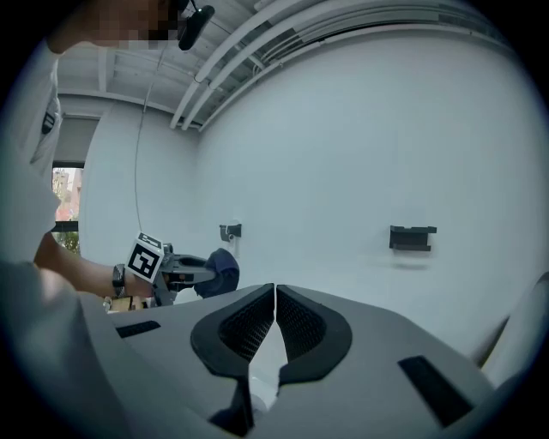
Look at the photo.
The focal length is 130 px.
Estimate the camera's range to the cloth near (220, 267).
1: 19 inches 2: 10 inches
2: 10 inches
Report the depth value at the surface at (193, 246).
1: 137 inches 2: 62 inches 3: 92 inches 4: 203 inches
2: 62 inches
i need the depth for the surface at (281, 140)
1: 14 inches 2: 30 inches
2: 30 inches
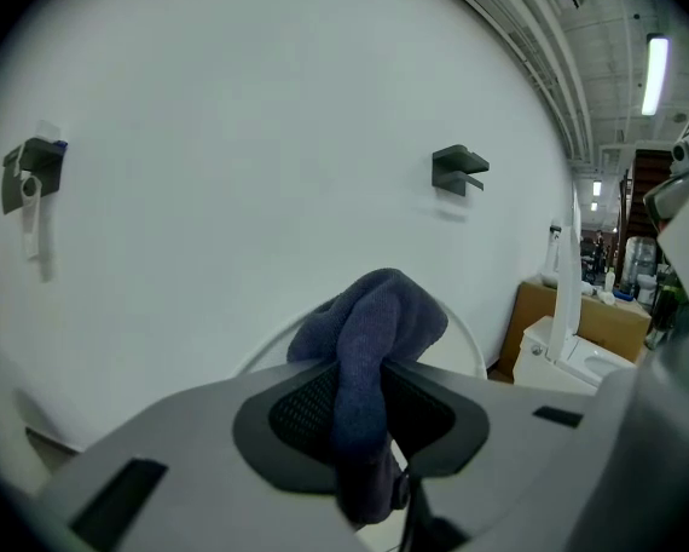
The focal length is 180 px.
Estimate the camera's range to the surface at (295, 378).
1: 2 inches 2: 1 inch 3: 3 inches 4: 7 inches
3: 3 inches
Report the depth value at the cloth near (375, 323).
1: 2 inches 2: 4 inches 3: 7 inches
2: 4 inches
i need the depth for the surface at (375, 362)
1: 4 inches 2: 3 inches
1: 4 inches
